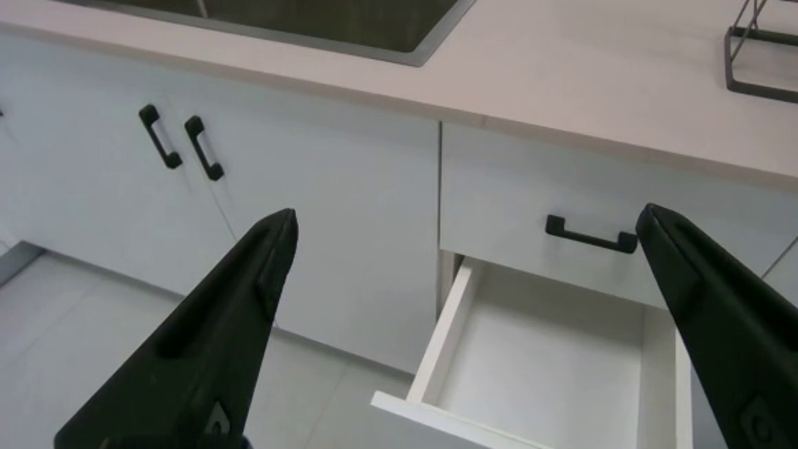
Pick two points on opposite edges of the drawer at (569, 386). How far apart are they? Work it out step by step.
Actual size ≈ 32.4 cm
Edges: (427, 349), (689, 417)
Apparent size = √((689 − 427)² + (417 − 349)²) = 271 px
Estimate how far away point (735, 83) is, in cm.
48.0
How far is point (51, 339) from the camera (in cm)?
106.0
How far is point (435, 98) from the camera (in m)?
0.462
